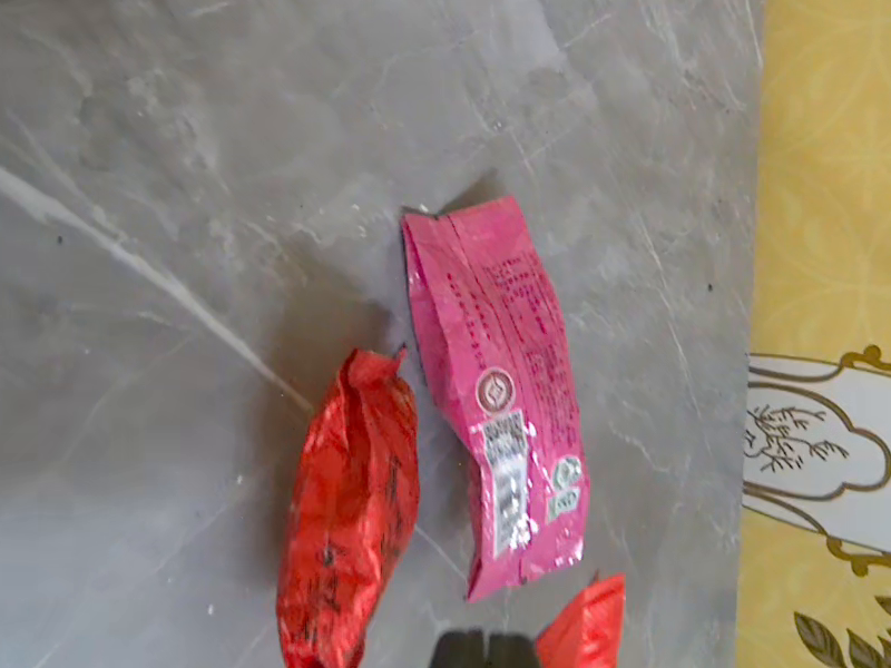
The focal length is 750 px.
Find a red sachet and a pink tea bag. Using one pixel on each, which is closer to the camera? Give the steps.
Red sachet: at (358, 480), depth ≈ 21.0 cm
Pink tea bag: at (491, 332), depth ≈ 26.6 cm
Comparison: 21.0 < 26.6
Closer: red sachet
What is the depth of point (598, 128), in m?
0.37
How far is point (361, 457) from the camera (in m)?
0.21
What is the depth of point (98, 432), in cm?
18.9
